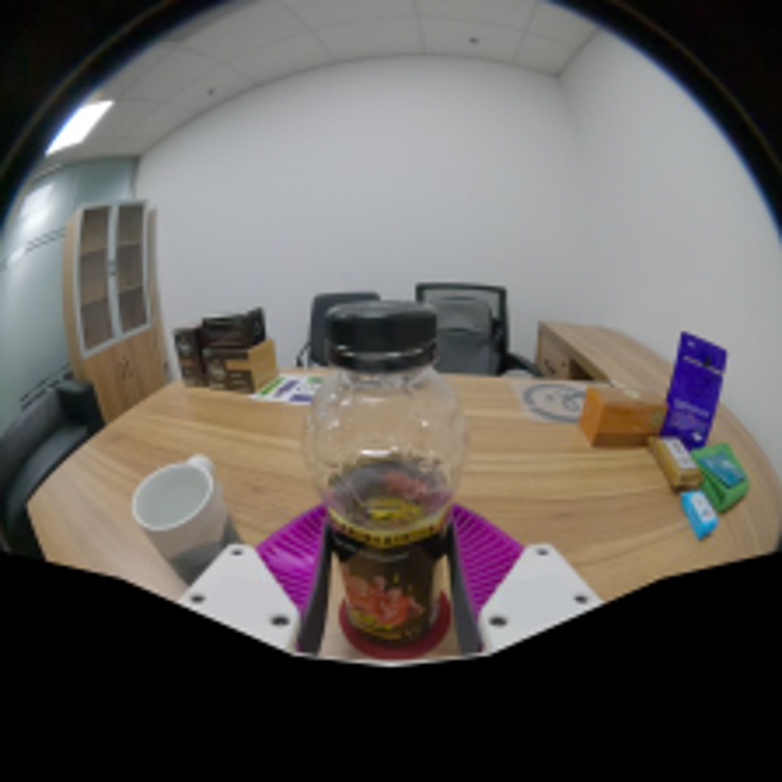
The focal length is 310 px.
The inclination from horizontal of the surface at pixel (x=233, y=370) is 87 deg.
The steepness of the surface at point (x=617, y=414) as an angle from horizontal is 86 deg.
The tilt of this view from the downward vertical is 66 deg.
